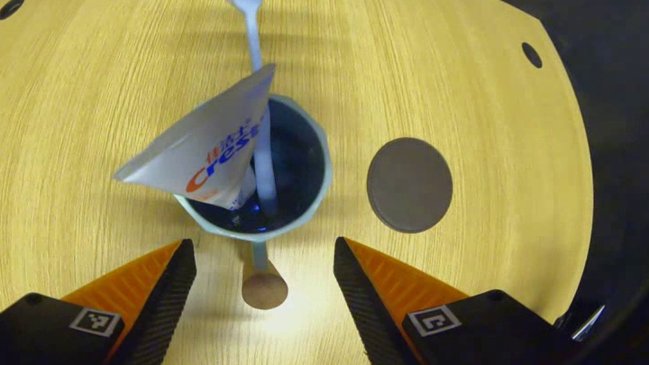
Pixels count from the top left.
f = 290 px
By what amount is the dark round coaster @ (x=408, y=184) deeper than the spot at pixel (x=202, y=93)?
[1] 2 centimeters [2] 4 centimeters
2
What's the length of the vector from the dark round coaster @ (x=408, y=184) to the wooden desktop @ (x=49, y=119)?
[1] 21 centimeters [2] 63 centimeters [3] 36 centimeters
3
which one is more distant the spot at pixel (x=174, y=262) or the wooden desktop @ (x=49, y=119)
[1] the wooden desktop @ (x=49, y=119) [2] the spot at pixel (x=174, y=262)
1
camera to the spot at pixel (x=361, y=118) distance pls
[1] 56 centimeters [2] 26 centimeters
2
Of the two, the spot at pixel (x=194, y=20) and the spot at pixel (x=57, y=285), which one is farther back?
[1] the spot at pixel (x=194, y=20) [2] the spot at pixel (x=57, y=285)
1
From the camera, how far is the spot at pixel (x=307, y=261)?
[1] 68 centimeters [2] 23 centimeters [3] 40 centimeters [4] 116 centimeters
2
